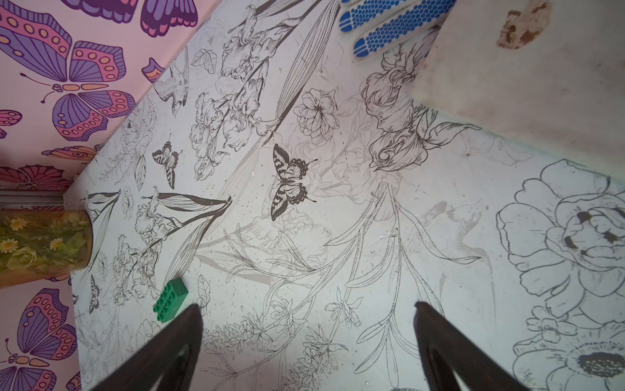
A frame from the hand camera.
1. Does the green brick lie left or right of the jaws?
left
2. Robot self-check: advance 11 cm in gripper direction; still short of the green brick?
yep
